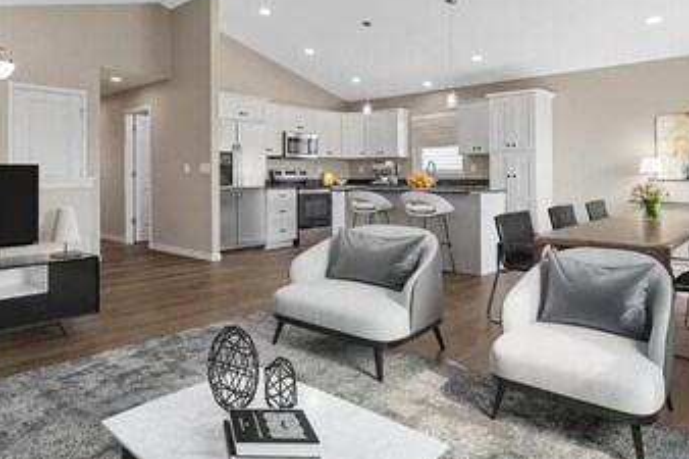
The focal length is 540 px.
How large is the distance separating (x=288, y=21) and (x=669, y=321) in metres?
5.91

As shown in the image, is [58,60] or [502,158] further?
[502,158]

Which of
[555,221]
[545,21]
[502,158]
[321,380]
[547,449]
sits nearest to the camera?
[547,449]

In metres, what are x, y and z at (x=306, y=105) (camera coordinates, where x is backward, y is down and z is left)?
(-9.12, -2.18, 0.70)

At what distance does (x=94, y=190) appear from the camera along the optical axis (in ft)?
15.3

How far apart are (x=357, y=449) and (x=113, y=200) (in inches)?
298

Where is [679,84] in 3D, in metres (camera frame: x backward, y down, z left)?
(-7.02, -1.81, -4.02)

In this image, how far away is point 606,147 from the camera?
7.57 metres

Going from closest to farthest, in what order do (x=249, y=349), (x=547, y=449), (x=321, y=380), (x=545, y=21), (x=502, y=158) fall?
(x=249, y=349), (x=547, y=449), (x=321, y=380), (x=545, y=21), (x=502, y=158)

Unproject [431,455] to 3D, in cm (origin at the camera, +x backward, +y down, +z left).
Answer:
(-168, 64, -23)

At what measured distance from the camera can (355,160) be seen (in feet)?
32.6

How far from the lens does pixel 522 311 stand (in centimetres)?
283

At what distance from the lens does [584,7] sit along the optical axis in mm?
5995

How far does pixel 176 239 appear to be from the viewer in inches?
275

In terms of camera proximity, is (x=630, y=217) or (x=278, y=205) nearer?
(x=630, y=217)

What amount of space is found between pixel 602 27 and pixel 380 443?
6.22 meters

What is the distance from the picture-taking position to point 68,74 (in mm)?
5547

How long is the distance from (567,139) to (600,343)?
5.84 m

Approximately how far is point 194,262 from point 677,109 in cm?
621

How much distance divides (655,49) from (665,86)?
1.63ft

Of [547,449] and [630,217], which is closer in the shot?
[547,449]

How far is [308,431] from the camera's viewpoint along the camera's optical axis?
1663 mm

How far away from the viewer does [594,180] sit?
7707 millimetres
